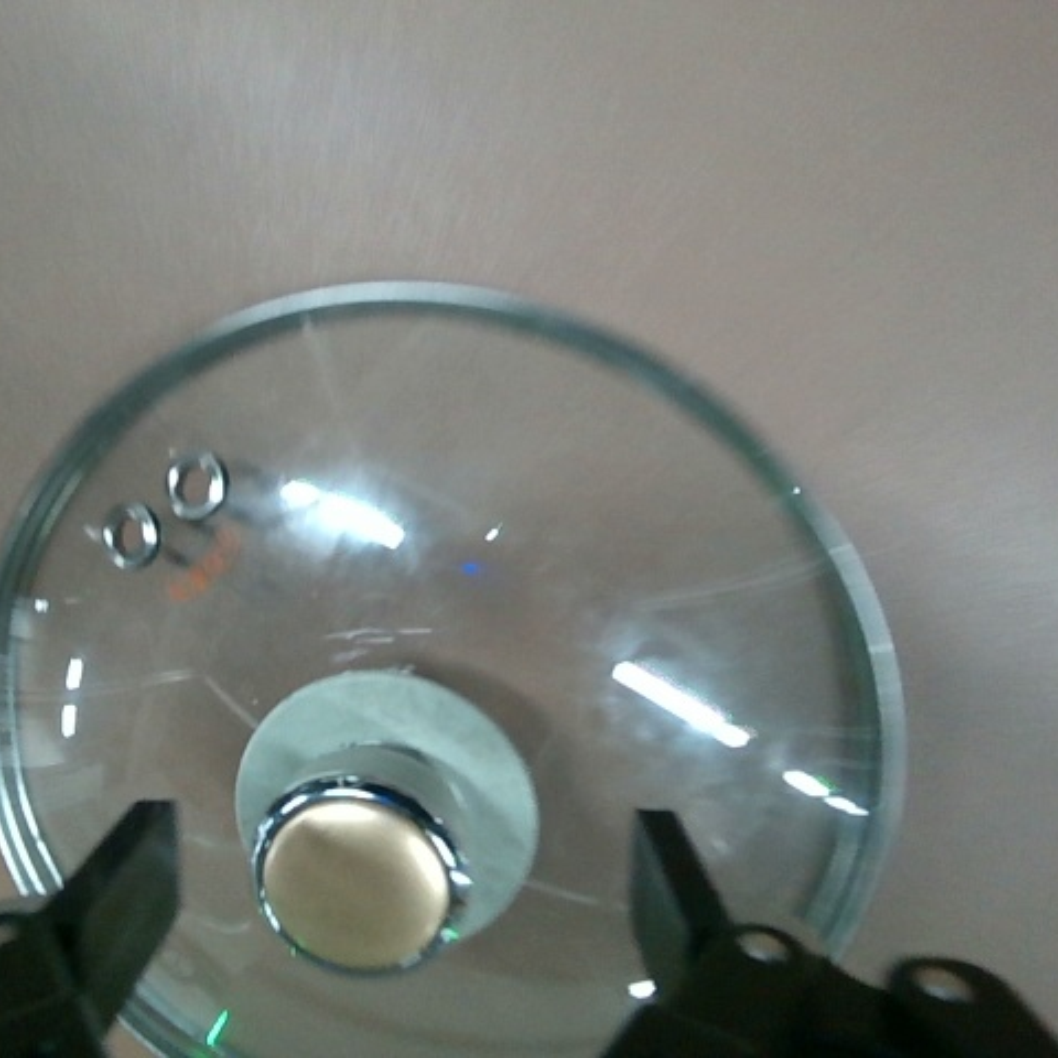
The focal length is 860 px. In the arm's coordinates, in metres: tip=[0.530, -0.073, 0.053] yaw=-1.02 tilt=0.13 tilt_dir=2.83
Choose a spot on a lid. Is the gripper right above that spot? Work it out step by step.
Lid: pixel (411, 583)
Going straight down, the gripper lands at: (412, 835)
Offset right in the image: about -0.007 m
Offset up in the image: about 0.041 m
Image right, in the arm's axes = (cos(yaw), sin(yaw)) = (cos(-1.02), sin(-1.02)) = (0.523, -0.852)
Image up, in the arm's axes = (-sin(yaw), cos(yaw)) = (0.852, 0.523)
Move = offset right * image right + offset up * image up = -0.007 * (0.523, -0.852) + 0.041 * (0.852, 0.523) = (0.031, 0.027) m
New position = tip + move = (0.530, -0.073) + (0.031, 0.027) = (0.561, -0.046) m
Length of the move = sqrt(0.031^2 + 0.027^2) = 0.041 m
Lined up (within 0.02 m)? 0.041 >= 0.02, so no
